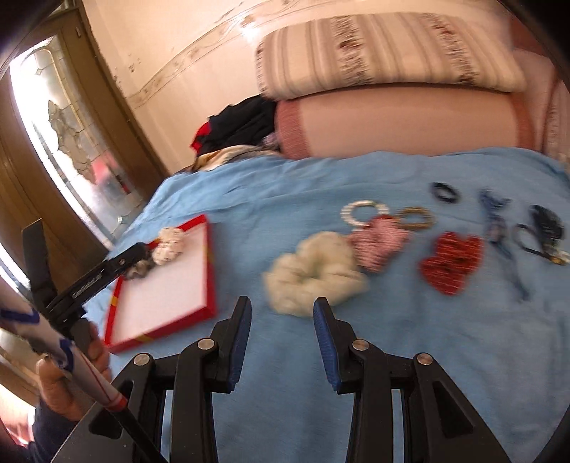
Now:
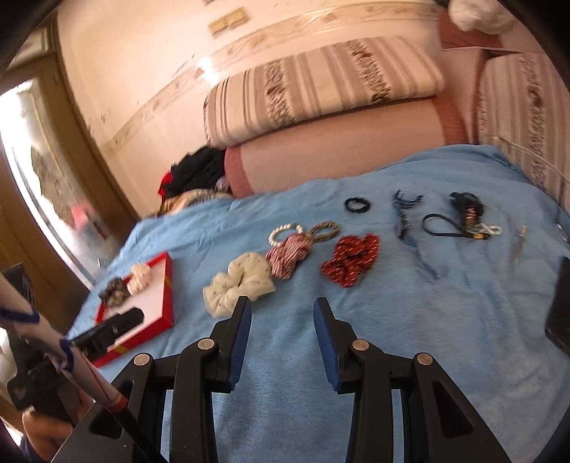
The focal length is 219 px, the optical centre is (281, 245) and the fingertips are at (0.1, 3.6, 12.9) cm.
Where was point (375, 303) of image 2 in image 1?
[471, 318]
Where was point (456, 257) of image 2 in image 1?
[540, 279]
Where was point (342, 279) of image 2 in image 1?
[443, 284]
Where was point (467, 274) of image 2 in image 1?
[547, 299]
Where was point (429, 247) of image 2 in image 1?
[519, 262]
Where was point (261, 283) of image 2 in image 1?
[350, 277]
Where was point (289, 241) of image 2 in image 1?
[381, 225]
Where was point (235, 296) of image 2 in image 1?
[316, 292]
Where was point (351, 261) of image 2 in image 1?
[455, 265]
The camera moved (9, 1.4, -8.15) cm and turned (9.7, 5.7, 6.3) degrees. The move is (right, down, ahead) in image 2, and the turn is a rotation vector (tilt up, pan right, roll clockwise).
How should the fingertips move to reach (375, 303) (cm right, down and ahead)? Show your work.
Match in image 1: (471, 318)
Lens distortion: too large to triangulate
Depth by eye: about 25.0 cm
Right of the camera: about 11.8 cm
Down from the camera: about 7.2 cm
Offset = (right, down, depth) - fingertips = (11.8, 7.2, 25.0) - (0.1, 3.6, 12.9) = (11.7, 3.6, 12.1) cm
If I closed now, would that point be between the fingertips? no
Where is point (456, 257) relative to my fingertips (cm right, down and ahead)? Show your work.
Match in image 1: (540, 279)
Lens distortion: too large to triangulate
Depth by eye: about 22.7 cm
Right of the camera: about 23.9 cm
Down from the camera: about 1.6 cm
Offset = (right, down, depth) - fingertips = (23.9, 1.6, 22.7) - (0.1, 3.6, 12.9) = (23.8, -2.0, 9.8) cm
If I closed now, would that point be between the fingertips? no
